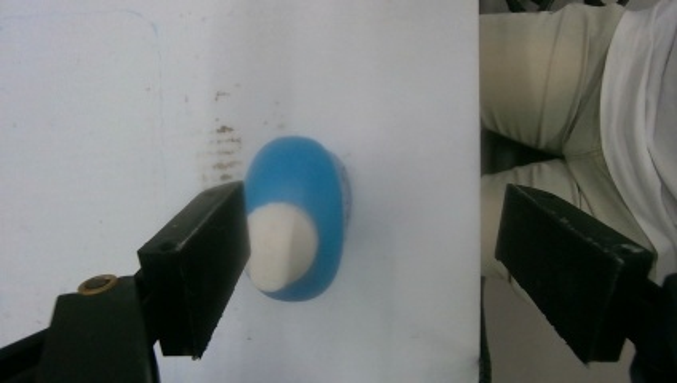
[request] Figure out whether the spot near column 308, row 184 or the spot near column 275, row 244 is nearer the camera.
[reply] I'd say the spot near column 275, row 244.
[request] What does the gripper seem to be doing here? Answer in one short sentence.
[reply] It seems to be reaching down to pick up a blue and white object.
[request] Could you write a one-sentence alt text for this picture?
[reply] Open black gripper jaws hover above a rounded blue and white object on a white table, with a seated person at the right.
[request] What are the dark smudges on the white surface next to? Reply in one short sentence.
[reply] The smudges are next to the rounded blue and white object.
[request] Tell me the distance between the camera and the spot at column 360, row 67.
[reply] Its depth is about 31.9 centimetres.
